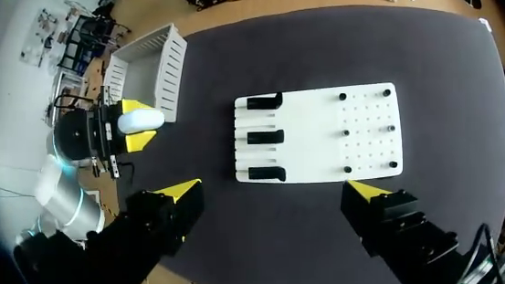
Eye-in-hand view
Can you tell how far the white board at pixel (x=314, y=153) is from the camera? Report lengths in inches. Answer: The camera is separated from the white board at pixel (x=314, y=153) by 12in.
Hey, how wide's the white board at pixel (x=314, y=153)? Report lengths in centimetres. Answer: In reality, the white board at pixel (x=314, y=153) is 16cm wide.
